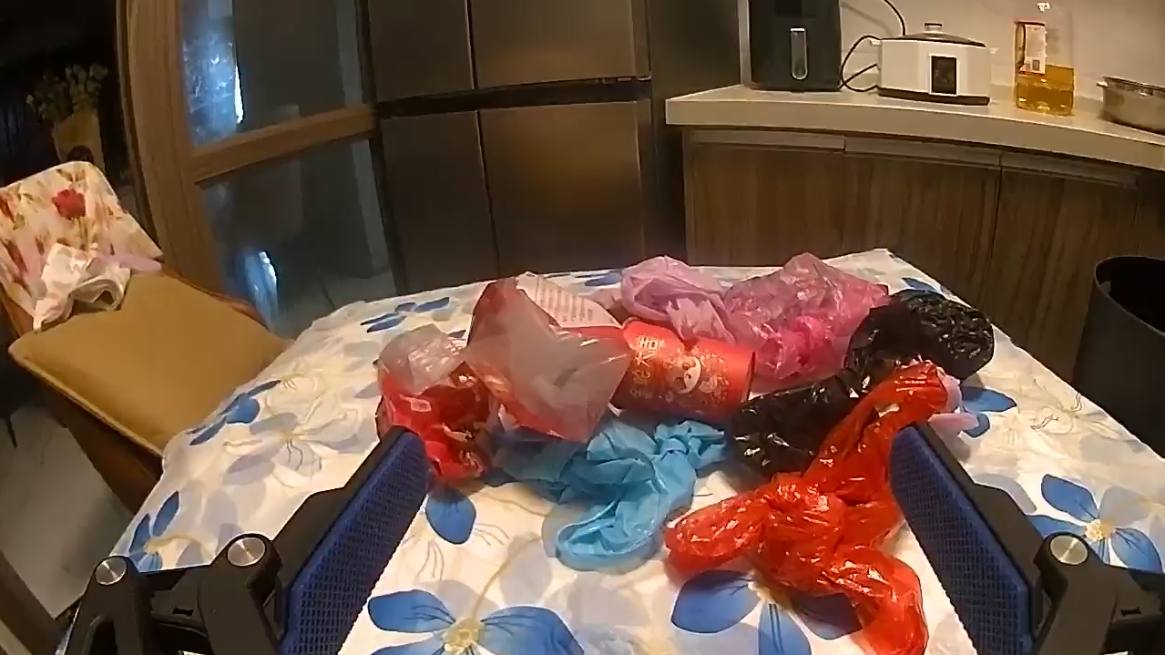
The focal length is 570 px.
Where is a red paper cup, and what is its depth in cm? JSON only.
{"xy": [687, 379], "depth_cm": 33.4}
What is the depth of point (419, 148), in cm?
119.1
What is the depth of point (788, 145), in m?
1.00
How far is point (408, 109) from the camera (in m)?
1.17
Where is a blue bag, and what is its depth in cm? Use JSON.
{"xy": [623, 484], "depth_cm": 28.6}
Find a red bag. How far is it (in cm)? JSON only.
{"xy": [805, 529], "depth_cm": 23.0}
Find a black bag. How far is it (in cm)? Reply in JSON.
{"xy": [924, 334], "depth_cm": 37.5}
